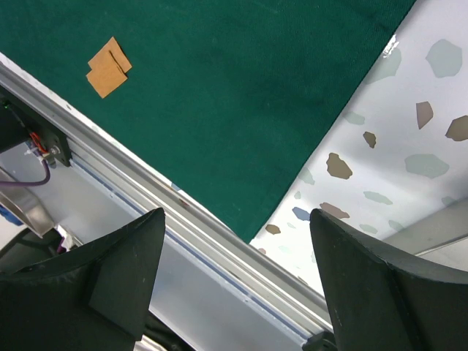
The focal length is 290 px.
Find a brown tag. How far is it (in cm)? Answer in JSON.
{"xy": [106, 76], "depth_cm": 25.4}
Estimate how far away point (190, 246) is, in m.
0.373
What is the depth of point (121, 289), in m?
0.093
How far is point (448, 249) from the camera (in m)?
0.169
